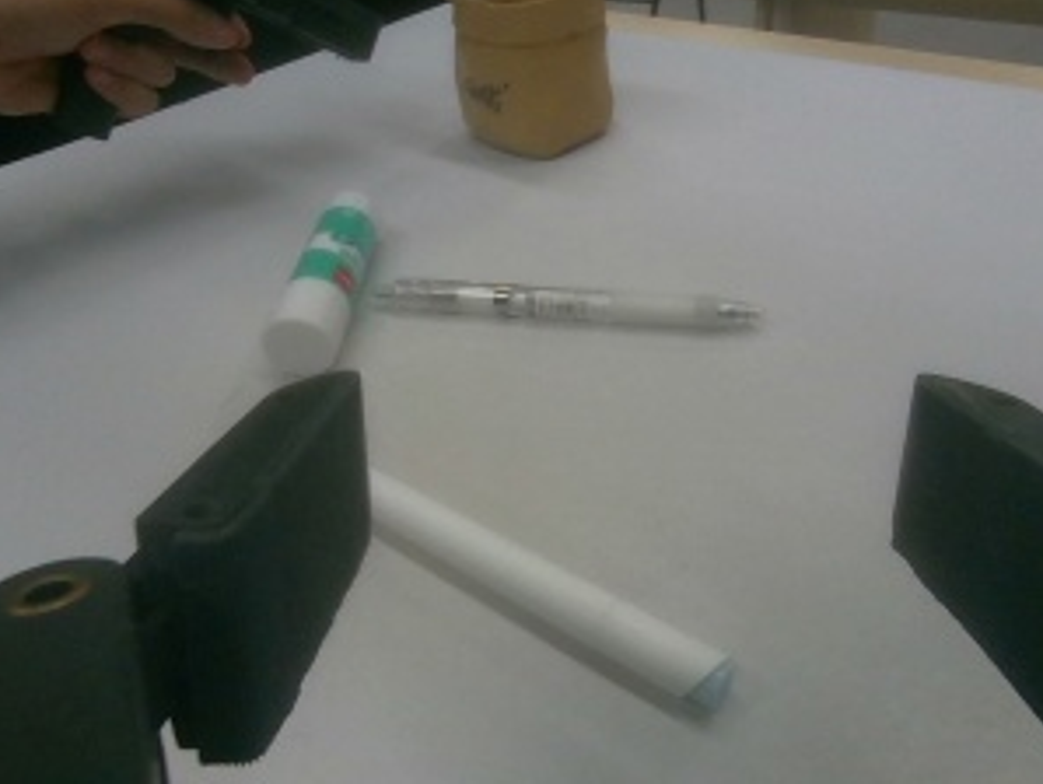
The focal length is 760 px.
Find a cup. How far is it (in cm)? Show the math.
Location: (530, 33)
Endpoints: (456, 59), (607, 59)
Size in pixels = 607 - 456 = 151 px
True size: about 7.5 cm
Distance from the camera = focal length * true size / size in pixels = 760 * 7.5 / 151 = 37.7 cm
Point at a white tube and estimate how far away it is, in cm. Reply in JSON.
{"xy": [670, 659], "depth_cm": 16.4}
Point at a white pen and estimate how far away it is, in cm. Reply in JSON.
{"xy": [411, 295], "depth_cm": 29.8}
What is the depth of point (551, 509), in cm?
21.4
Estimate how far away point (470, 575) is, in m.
0.197
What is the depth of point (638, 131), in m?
0.410
